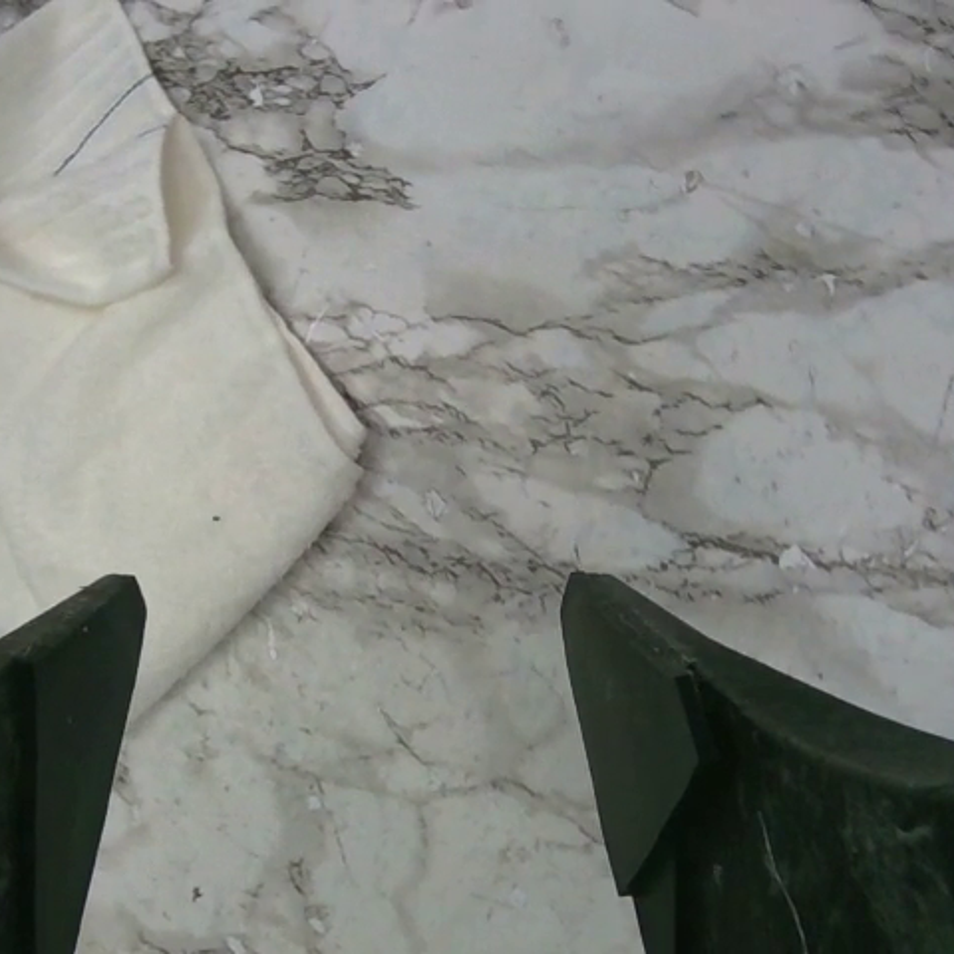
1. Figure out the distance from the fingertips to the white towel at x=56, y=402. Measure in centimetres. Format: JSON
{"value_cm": 28}
